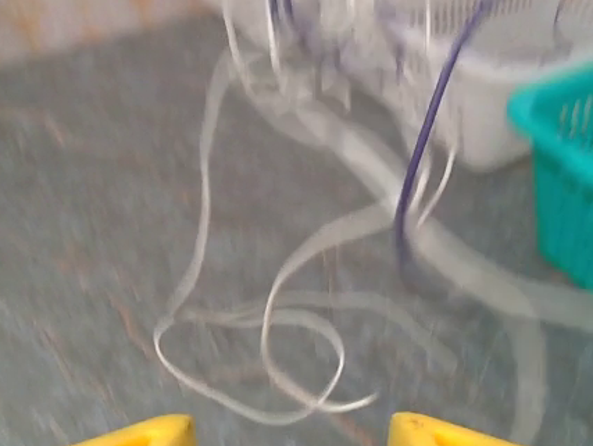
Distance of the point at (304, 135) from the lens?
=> 0.471 meters
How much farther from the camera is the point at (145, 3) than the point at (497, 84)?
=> 0.366 meters
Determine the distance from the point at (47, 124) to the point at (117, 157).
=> 0.099 meters
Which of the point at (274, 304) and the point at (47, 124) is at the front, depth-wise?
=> the point at (274, 304)
